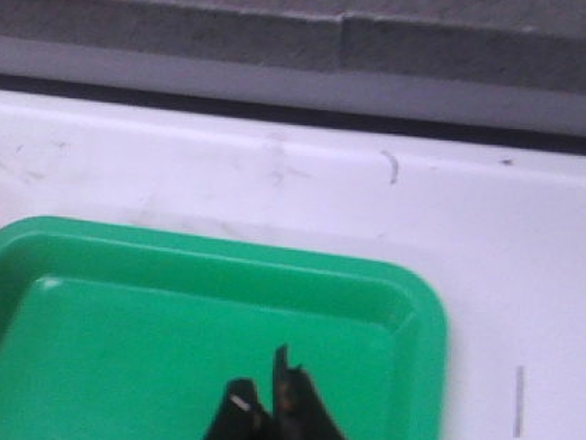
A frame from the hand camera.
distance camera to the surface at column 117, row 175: 44.8 cm
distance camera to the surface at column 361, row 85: 43.6 cm
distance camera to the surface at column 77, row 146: 46.2 cm
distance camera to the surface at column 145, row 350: 37.1 cm
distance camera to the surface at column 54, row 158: 45.7 cm
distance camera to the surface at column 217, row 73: 44.9 cm
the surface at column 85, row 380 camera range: 36.1 cm
